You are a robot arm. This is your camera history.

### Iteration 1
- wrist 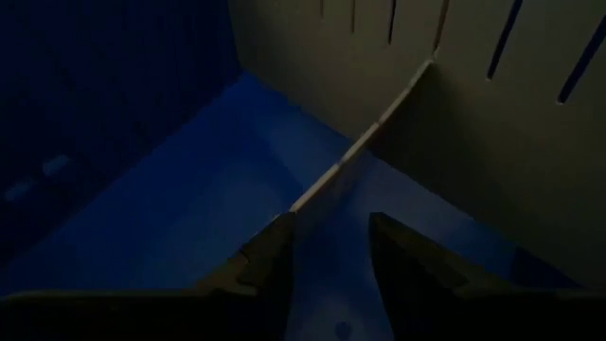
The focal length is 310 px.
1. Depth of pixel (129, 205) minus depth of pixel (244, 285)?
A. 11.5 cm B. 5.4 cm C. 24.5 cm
C

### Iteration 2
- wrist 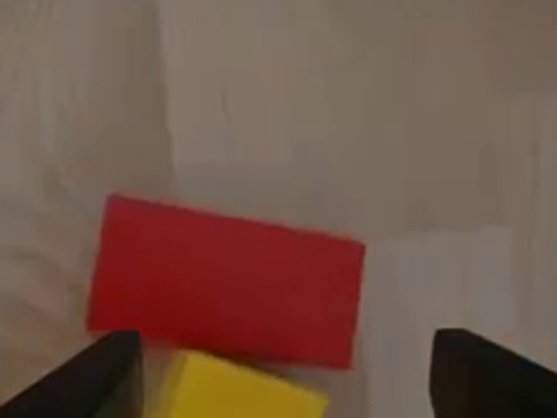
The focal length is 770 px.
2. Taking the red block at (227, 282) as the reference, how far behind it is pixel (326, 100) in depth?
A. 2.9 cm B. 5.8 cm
A
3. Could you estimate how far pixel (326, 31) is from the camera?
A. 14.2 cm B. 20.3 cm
B
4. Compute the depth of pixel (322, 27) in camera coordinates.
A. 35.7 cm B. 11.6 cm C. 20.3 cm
C

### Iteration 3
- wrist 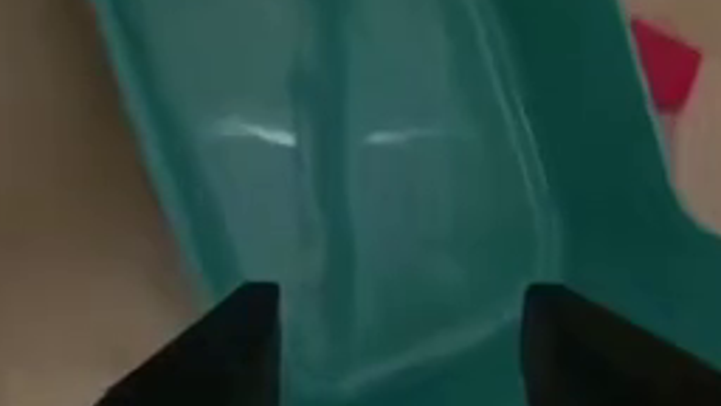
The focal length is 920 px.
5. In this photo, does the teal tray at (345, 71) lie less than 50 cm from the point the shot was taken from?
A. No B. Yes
B
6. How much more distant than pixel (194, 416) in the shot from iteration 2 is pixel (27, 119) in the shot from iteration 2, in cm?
3.1 cm
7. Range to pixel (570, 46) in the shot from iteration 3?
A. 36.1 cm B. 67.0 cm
A
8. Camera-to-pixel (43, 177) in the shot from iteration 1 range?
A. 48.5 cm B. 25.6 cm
B
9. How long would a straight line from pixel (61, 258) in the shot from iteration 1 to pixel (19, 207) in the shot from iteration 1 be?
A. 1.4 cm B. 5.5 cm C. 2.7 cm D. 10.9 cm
B
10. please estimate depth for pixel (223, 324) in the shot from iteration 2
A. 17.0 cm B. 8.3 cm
A
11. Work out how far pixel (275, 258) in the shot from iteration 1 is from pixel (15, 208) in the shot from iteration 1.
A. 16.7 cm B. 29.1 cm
B
